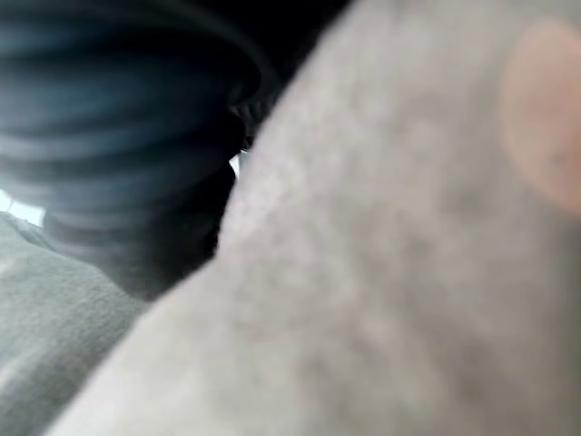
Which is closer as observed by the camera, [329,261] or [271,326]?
[271,326]

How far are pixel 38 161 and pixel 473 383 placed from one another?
0.103 meters

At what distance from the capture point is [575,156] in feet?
0.170

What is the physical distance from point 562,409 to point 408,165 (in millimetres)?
53

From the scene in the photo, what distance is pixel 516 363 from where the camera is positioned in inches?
2.75

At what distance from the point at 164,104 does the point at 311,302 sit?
0.157ft

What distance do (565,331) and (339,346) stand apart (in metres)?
0.061

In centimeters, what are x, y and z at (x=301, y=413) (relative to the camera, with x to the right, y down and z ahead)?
(0.3, 3.4, 5.0)

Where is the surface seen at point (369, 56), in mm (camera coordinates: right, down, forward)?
(20, -40, 63)

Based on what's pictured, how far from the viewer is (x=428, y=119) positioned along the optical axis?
2.37 inches

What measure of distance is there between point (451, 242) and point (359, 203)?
0.067 ft

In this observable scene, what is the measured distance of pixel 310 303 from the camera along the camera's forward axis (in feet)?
0.200

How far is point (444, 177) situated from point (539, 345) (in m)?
0.053

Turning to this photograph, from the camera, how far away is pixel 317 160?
68mm

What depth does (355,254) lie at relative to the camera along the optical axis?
0.063 metres

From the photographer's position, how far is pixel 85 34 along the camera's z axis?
34 mm

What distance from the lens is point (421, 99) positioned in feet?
0.198

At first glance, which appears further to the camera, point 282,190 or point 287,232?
point 282,190

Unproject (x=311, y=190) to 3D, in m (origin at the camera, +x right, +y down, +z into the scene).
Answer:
(0.007, -0.010, 0.068)

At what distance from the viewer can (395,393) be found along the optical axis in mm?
51

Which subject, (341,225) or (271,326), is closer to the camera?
(271,326)
